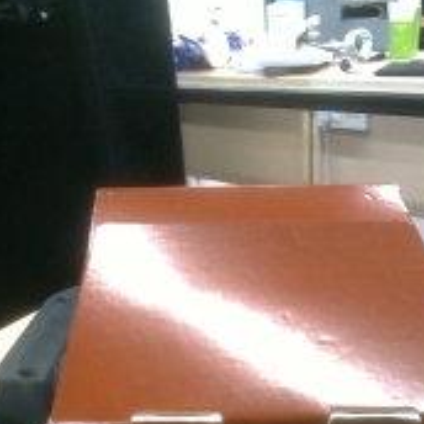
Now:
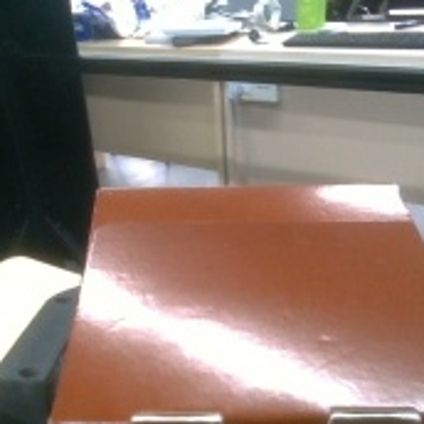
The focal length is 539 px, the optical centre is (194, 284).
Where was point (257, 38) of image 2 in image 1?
[348, 67]
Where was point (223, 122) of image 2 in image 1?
[311, 149]
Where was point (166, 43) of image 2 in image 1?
[258, 73]
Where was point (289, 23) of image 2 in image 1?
[381, 53]
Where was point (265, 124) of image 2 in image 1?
[353, 152]
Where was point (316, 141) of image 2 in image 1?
[405, 169]
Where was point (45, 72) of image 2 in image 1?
[145, 102]
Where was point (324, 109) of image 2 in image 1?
[414, 137]
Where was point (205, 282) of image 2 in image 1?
moved
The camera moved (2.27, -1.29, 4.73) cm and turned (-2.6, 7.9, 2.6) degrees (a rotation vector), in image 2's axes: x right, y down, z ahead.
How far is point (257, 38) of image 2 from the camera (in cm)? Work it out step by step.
Match in image 1: (348, 67)
Lens distortion: small
Without the rotation = (348, 67) rotated by (2.6, -7.9, -2.6) degrees = (262, 40)
Disparity in x = 262 − 257 = 5 px, too small to triangulate
Estimated depth ≈ 168.7 cm
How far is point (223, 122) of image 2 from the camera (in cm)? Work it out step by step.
Match in image 1: (311, 149)
Lens distortion: small
Without the rotation = (311, 149) rotated by (2.6, -7.9, -2.6) degrees = (229, 122)
Disparity in x = 229 − 223 = 6 px, too small to triangulate
Estimated depth ≈ 175.1 cm
